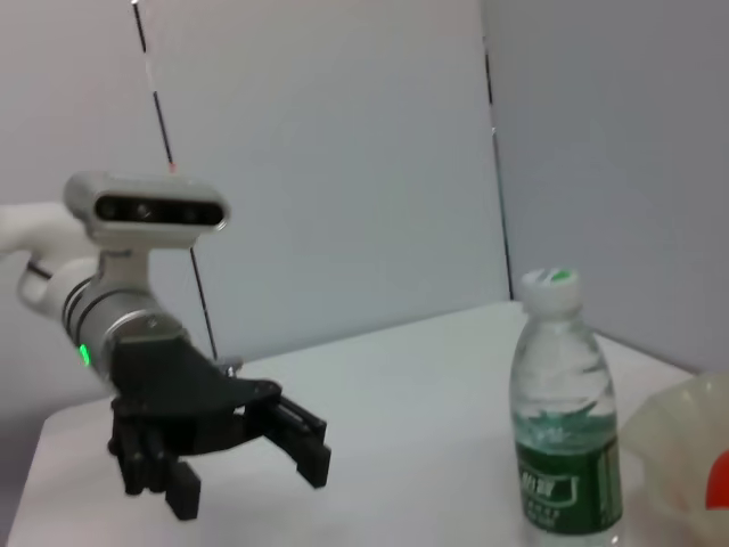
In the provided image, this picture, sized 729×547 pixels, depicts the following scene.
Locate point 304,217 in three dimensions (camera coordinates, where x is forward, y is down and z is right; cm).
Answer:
(85.2, -7.2, -8.4)

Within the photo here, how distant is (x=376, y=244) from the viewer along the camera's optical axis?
885 millimetres

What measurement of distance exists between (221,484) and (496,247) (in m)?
0.507

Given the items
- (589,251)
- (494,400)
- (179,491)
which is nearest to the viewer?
(179,491)

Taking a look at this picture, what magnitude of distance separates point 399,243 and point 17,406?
0.491m

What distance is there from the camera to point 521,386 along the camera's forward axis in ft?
1.305

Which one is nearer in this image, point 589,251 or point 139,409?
point 139,409

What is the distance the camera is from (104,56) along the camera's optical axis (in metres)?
0.750

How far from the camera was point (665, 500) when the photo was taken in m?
0.398

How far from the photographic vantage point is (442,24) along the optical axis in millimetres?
846

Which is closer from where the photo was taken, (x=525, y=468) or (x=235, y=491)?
(x=525, y=468)

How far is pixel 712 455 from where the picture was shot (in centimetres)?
48.2

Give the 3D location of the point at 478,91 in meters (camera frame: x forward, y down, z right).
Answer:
(0.876, -0.232, 0.135)

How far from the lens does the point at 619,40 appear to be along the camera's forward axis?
25.39 inches

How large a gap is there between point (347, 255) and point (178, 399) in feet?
1.694

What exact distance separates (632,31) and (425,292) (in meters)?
0.413

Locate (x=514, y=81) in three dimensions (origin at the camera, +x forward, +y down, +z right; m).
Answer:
(0.827, -0.231, 0.169)

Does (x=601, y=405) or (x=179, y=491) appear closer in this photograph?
(x=179, y=491)

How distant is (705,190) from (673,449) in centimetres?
23.5

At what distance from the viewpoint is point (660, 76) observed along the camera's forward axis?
0.607 meters

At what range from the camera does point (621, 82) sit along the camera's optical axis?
2.147ft

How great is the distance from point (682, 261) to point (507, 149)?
307 mm

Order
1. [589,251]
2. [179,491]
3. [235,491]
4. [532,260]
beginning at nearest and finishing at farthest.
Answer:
[179,491] → [235,491] → [589,251] → [532,260]
